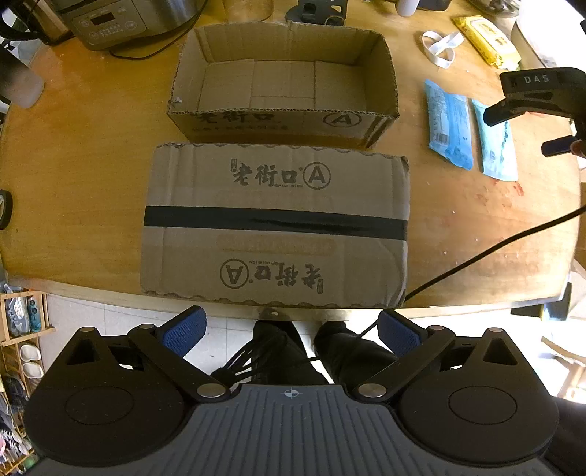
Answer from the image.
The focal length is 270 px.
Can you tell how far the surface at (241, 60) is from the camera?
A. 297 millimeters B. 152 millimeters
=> A. 297 millimeters
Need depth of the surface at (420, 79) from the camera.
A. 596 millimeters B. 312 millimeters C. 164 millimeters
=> B. 312 millimeters
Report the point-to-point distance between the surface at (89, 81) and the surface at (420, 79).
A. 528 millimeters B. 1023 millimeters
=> A. 528 millimeters
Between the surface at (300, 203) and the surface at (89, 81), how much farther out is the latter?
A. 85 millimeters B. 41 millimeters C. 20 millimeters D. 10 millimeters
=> A. 85 millimeters
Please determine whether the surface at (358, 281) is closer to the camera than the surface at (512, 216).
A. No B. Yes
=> B. Yes
